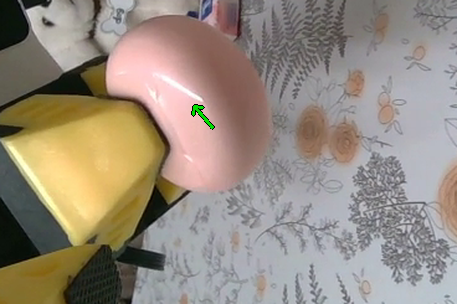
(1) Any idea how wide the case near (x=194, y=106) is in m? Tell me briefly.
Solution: 0.028 m wide.
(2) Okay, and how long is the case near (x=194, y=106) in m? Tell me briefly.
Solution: It measures roughly 0.046 m.
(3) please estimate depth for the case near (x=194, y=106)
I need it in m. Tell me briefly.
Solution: About 0.112 m from the camera.
